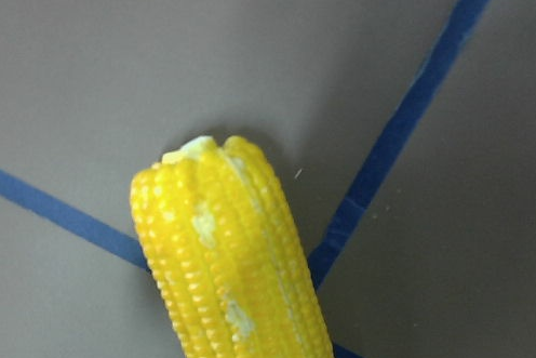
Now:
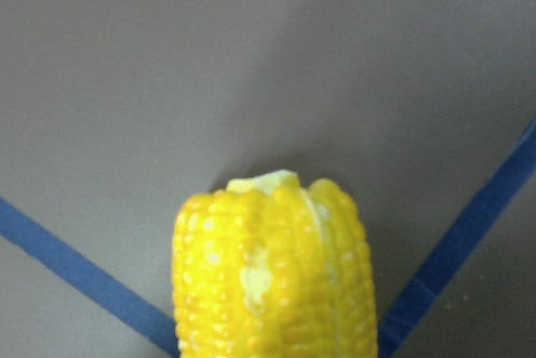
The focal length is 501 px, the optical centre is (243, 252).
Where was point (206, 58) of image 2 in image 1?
[154, 37]
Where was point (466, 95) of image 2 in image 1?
[372, 41]
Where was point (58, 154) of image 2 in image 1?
[48, 132]
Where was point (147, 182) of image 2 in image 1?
[123, 146]
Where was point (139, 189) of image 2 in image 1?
[118, 153]
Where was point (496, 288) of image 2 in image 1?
[410, 197]
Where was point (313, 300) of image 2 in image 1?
[248, 226]
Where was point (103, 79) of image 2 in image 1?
[73, 66]
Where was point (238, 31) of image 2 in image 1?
[177, 10]
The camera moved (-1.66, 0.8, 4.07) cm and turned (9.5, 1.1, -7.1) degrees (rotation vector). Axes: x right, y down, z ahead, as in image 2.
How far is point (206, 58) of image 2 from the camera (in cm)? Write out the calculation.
In image 1: (154, 37)
Lens distortion: small
Without the rotation = (154, 37) rotated by (-9.5, -1.1, 7.1) degrees = (170, 120)
Shift in y = 120 - 58 = 62 px
Pixels from centre = 120 - 252 = -132 px
Depth = (focal length · move down - pixels from centre · move ahead) / shift = (501 · 0.8 - (-132) · 4.07) / 62 = (400.8 - (-537.24)) / 62 = 938.04 / 62 = 15.1 cm
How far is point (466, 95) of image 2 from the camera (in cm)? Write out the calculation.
In image 1: (372, 41)
Lens distortion: small
Without the rotation = (372, 41) rotated by (-9.5, -1.1, 7.1) degrees = (374, 149)
Shift in x = 374 - 466 = -92 px
Pixels from centre = 374 - 243 = 131 px
Depth = (focal length · move right - pixels from centre · move ahead) / shift = (501 · (-1.66) - 131 · 4.07) / (-92) = (-831.66 - 533.17) / (-92) = -1364.83 / (-92) = 14.8 cm
